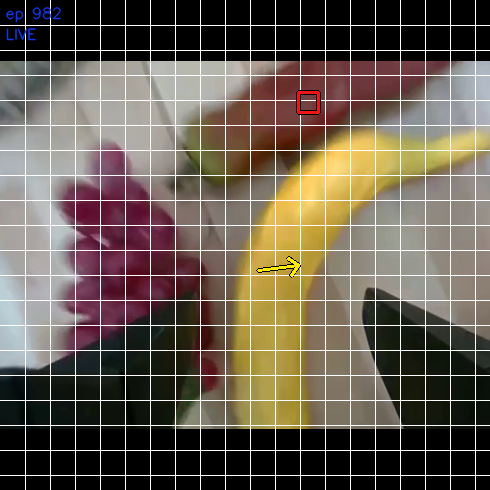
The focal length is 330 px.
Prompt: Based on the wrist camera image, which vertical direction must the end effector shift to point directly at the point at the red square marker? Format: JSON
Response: {"answer": "up"}

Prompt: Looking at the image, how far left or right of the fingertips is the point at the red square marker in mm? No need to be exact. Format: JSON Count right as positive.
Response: {"right_mm": 11}

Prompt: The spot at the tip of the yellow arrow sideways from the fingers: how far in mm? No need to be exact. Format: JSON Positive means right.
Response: {"right_mm": 8}

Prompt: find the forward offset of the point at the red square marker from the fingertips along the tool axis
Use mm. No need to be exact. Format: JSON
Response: {"answer_mm": 44}

